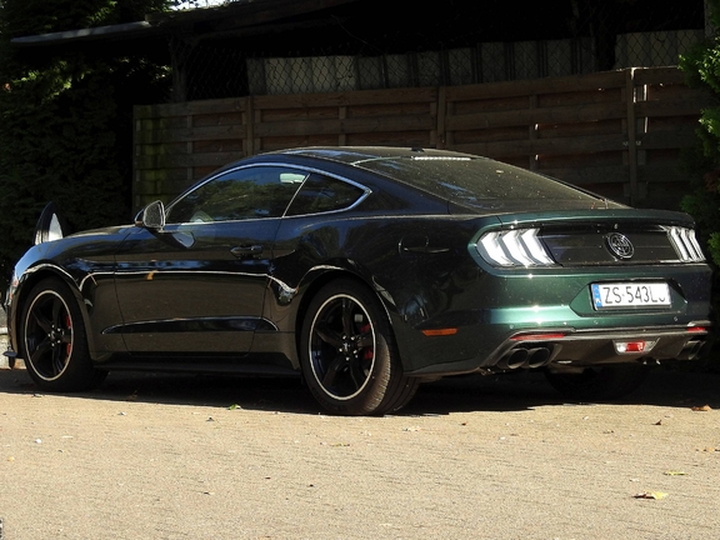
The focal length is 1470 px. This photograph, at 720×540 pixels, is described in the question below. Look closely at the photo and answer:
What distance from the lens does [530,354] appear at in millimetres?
7566

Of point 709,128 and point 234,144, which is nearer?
point 709,128

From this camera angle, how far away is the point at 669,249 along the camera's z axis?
26.7 feet

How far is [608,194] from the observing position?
39.2ft

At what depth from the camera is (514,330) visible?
7446mm

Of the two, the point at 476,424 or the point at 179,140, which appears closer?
the point at 476,424

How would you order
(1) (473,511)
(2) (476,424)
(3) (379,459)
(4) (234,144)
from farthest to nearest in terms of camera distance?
(4) (234,144), (2) (476,424), (3) (379,459), (1) (473,511)

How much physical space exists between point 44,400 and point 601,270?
3.80 meters

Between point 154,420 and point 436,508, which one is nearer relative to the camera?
point 436,508

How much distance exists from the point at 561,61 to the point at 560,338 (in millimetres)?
7622

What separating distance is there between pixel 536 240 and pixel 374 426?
4.21 feet

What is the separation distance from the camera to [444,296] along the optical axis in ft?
24.9

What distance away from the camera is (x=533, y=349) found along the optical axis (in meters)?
7.55

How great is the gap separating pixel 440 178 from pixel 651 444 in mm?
2112

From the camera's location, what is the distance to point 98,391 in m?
10.1

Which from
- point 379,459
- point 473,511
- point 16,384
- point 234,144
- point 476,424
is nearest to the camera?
point 473,511

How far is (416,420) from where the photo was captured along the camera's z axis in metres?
8.02

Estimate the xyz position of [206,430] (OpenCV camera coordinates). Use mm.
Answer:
(-795, 834, 7665)

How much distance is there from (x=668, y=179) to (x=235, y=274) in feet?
13.9

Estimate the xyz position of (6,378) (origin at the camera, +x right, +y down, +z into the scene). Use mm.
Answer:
(-2700, 827, 11302)

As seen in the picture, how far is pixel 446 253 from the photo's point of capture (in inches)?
298

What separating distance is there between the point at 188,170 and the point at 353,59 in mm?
2113

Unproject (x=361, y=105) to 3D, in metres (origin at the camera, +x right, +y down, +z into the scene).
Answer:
(0.02, -1.58, 14.13)
